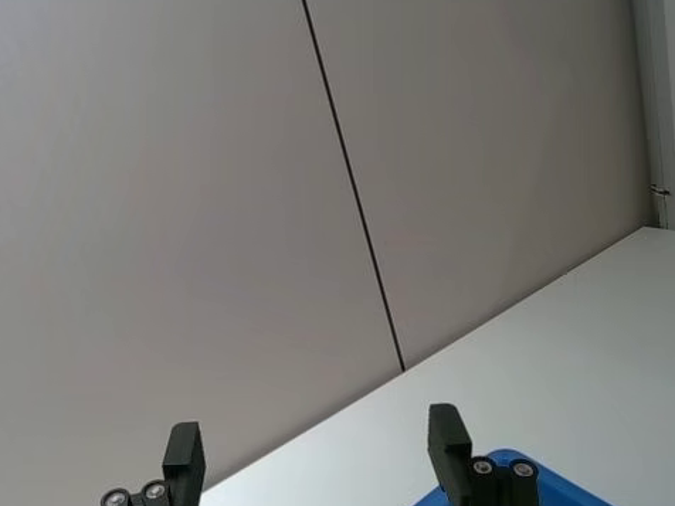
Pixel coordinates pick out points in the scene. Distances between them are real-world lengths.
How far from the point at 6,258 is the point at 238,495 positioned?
0.276 metres

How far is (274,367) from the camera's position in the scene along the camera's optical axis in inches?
21.29

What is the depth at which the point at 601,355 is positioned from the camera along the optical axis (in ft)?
1.822

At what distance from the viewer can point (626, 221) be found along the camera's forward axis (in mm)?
783

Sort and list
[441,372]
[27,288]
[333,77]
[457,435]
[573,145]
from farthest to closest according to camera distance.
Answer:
1. [573,145]
2. [441,372]
3. [333,77]
4. [27,288]
5. [457,435]

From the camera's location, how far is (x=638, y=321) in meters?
0.595

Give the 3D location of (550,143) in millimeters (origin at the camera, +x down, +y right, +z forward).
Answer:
(-131, 254, 684)

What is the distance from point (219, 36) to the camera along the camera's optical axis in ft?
1.513

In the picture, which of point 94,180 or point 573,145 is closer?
point 94,180

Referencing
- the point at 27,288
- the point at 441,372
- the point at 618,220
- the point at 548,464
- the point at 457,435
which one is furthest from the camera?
the point at 618,220

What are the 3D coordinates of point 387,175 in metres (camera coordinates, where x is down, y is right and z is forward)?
(-0.079, 0.050, 0.572)

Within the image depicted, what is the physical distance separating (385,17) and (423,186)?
0.173 meters

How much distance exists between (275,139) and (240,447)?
0.294m

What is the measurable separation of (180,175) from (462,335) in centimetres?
38.0

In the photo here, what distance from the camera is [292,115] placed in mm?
508

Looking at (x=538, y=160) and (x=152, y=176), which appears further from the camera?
(x=538, y=160)

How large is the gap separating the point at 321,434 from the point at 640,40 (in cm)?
61.4

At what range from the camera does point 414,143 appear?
22.97 inches

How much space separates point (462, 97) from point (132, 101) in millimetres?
346

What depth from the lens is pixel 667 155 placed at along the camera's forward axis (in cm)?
73.3

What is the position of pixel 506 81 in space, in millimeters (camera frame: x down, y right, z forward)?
(-191, 188, 632)

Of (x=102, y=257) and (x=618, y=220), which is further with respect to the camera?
(x=618, y=220)

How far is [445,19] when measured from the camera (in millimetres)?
576
